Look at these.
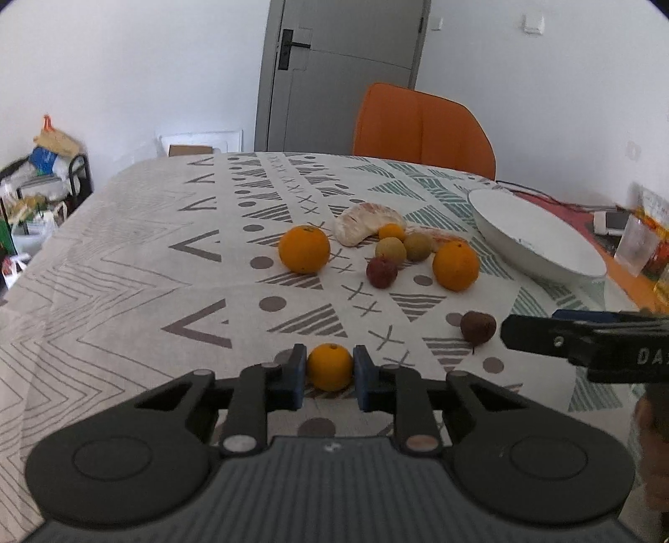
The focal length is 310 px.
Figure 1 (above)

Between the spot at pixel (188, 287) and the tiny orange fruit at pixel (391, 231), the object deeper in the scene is the tiny orange fruit at pixel (391, 231).
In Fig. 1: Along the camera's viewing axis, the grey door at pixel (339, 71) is 1.408 meters out.
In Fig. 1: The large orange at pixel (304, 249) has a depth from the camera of 0.222 meters.
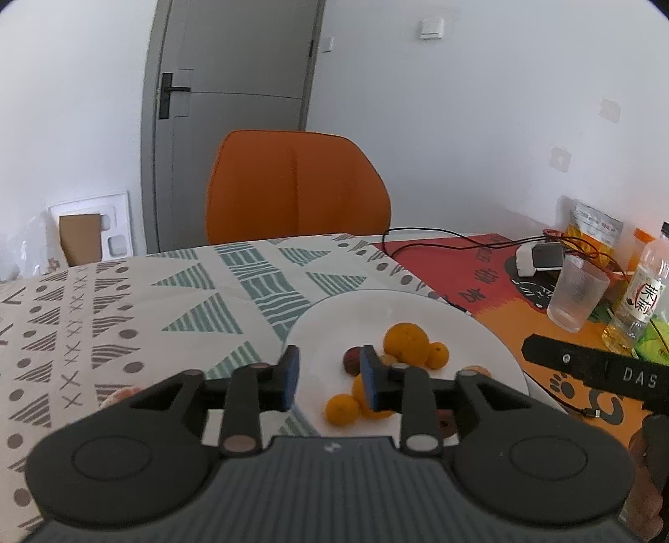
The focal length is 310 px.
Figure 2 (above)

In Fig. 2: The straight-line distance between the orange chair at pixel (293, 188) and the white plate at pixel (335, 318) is 0.530 meters.
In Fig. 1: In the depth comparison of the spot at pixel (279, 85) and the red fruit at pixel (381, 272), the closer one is the red fruit at pixel (381, 272).
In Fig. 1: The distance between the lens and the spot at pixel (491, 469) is 0.047 meters.
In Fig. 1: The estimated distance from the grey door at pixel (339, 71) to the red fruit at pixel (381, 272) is 1.622 meters.
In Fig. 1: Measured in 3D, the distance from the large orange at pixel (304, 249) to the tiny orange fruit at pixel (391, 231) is 0.095 meters.
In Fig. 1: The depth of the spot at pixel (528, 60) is 0.783 meters.
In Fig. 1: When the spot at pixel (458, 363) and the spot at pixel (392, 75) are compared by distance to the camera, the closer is the spot at pixel (458, 363).
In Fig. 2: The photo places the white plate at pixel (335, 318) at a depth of 0.281 meters.
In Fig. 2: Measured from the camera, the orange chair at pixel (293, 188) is 0.734 meters away.
